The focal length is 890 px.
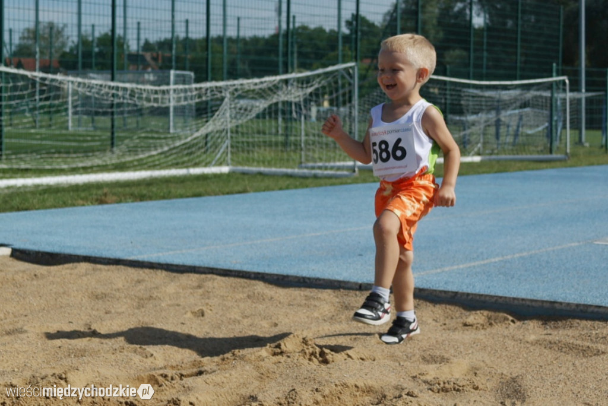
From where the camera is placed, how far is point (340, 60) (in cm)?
2031

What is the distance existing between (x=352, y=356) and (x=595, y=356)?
102 centimetres

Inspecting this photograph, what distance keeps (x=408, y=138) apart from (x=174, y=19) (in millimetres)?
13255

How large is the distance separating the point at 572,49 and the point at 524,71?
64.7 feet

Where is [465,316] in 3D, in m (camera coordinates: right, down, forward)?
(0.82, 0.58, 4.55)

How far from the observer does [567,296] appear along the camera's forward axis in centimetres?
471

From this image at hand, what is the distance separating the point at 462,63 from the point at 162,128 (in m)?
8.37

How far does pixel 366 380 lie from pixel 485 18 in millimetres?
21241

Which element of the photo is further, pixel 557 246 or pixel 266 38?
pixel 266 38

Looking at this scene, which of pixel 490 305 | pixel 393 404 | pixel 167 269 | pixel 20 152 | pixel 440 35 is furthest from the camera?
pixel 440 35

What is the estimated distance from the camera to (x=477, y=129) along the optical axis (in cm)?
2028

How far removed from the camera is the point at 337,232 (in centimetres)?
749

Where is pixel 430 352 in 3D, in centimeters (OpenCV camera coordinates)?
(54, 64, 384)

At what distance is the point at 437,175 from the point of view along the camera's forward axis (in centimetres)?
1425

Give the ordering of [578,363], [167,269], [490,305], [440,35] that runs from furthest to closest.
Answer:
[440,35] > [167,269] > [490,305] > [578,363]

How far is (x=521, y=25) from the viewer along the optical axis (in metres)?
24.9

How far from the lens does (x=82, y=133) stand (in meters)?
19.4

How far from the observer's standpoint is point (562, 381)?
133 inches

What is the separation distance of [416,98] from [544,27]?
76.0 ft

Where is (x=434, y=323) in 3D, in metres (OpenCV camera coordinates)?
(0.65, 0.60, 4.44)

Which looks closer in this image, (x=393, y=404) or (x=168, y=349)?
(x=393, y=404)

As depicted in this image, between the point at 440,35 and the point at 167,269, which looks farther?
the point at 440,35

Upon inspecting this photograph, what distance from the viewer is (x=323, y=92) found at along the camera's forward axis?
18.6 metres
